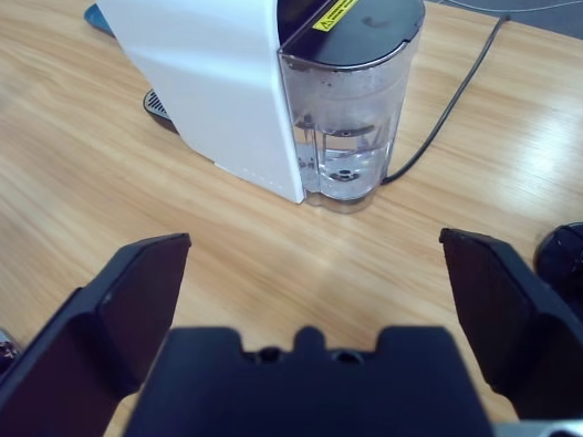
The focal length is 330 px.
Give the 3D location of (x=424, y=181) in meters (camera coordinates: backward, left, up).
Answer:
(-0.354, -0.144, 0.040)

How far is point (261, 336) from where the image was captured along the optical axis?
0.951 ft

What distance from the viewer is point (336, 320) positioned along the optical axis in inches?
11.32

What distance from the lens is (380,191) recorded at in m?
0.36

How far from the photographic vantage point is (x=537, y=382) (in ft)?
0.22

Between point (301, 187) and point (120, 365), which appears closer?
point (120, 365)

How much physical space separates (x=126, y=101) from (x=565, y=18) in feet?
7.17

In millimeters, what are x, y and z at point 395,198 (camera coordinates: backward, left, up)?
(-348, -111, 21)

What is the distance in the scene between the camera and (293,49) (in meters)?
0.22

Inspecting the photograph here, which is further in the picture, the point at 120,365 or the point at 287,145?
the point at 287,145

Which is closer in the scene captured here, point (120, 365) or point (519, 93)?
point (120, 365)

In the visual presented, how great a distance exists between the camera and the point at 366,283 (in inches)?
11.89

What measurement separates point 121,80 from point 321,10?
40.4 centimetres

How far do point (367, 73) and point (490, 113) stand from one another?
10.57 inches

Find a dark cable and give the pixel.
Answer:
[451, 105]

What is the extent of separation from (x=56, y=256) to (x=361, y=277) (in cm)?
32.9

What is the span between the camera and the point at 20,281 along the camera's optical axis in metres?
0.36

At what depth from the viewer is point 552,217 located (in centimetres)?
31.0
